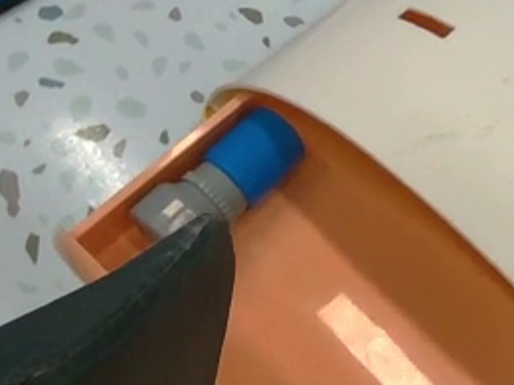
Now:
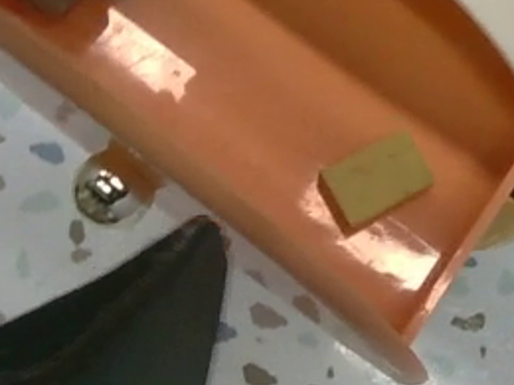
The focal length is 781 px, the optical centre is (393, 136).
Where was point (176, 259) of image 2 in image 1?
on the gripper
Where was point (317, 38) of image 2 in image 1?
[417, 314]
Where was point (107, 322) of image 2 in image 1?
on the gripper
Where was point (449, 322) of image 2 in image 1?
out of view
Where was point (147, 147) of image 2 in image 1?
out of view
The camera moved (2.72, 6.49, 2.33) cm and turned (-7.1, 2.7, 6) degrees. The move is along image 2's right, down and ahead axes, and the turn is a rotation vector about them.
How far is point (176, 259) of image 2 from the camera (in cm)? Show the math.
In image 1: it moves with the camera, so can't triangulate
Estimated depth ≈ 11.8 cm
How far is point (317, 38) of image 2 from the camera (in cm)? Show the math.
In image 1: (417, 314)
Lens distortion: small
Without the rotation = (417, 314) rotated by (7.1, -2.7, -6) degrees = (393, 213)
Parallax in y = 213 - 38 = 175 px
Pixels from centre = 213 - 136 = 77 px
Depth = (focal length × move down - pixels from centre × move ahead) / parallax = (781 × 6.49 - 77 × 2.33) / 175 = (5068.69 - 179.41) / 175 = 4889.28 / 175 = 27.9 cm
